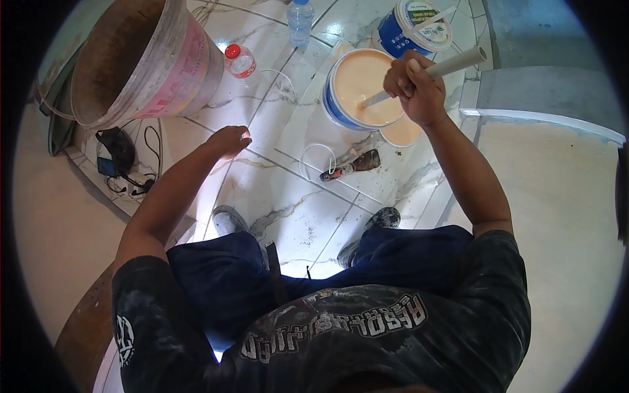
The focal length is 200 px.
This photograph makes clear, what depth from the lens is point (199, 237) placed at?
24.91 inches

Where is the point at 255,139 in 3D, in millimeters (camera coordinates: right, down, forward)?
(-195, -162, 557)

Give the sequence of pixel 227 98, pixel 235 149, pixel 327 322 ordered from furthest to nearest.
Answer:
pixel 227 98, pixel 235 149, pixel 327 322

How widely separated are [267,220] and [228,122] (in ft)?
1.09

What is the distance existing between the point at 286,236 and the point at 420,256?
45.8cm

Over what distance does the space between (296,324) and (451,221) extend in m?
0.62

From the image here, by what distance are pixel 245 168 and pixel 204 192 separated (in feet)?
0.56

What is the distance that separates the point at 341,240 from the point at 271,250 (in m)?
0.35

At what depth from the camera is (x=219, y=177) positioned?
0.57m

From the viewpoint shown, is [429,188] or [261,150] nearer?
[261,150]

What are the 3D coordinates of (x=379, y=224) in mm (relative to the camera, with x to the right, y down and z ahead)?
(195, 101, 662)

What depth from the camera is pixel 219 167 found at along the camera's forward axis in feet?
1.84

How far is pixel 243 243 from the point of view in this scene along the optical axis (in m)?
0.48

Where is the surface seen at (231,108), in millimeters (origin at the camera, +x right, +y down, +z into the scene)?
(-269, -255, 519)

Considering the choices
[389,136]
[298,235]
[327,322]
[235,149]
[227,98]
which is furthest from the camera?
[298,235]

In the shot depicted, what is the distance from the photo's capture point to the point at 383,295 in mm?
257

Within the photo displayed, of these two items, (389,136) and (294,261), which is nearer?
(389,136)

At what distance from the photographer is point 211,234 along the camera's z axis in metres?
0.63

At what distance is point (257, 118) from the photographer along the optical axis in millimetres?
541

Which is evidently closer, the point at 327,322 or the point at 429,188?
the point at 327,322

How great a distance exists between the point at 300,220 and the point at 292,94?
397 millimetres

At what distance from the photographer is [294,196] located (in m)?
0.63

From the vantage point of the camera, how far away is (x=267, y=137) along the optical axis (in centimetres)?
56.4
